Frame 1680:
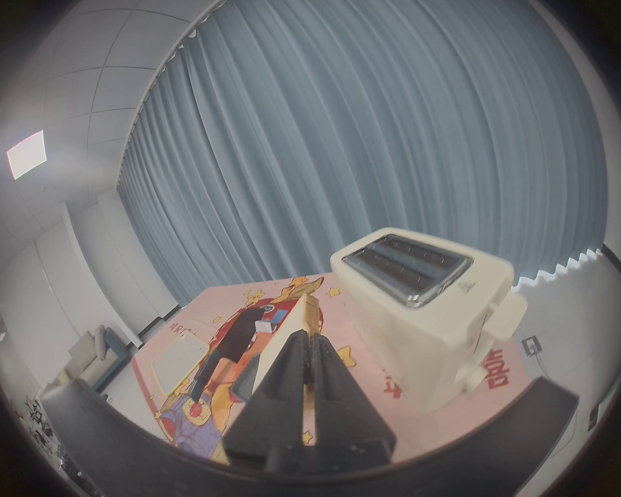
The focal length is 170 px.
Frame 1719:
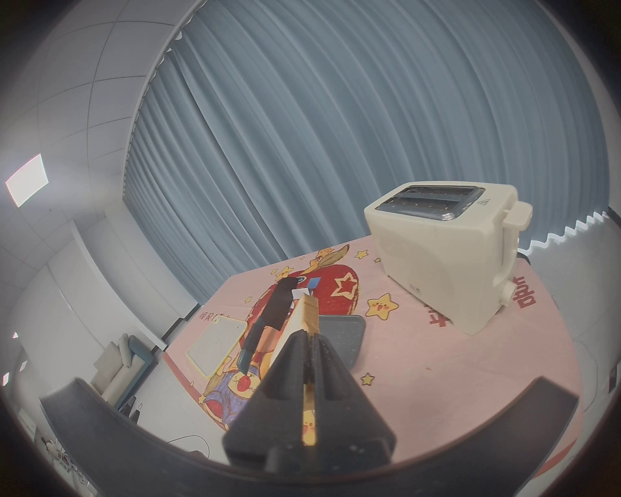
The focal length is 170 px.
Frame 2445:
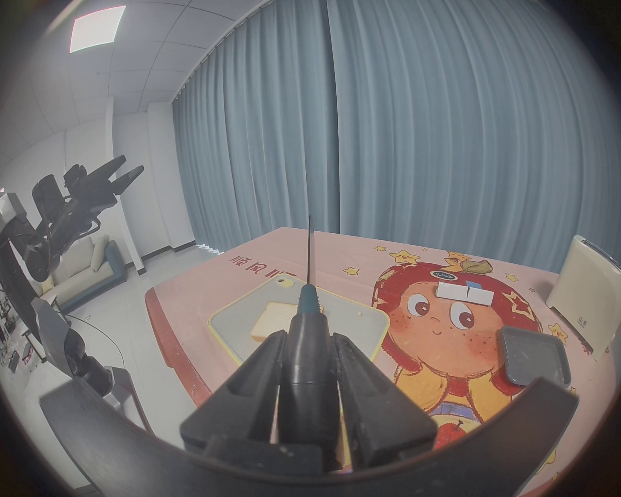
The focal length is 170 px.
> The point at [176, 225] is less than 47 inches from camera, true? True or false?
false
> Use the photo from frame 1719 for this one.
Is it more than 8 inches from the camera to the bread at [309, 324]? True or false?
false
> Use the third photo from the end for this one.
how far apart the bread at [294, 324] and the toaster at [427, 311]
4.0 inches
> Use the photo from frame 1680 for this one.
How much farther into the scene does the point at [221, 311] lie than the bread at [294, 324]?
18.3 inches
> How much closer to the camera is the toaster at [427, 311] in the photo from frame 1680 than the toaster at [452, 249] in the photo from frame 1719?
1.3 inches
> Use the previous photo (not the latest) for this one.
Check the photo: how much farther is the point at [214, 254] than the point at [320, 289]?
54.9 inches
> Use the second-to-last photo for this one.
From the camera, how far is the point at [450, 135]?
23.8 inches
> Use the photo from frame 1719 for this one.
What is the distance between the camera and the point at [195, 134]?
40.4 inches
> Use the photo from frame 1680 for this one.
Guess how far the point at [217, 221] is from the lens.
52.0 inches
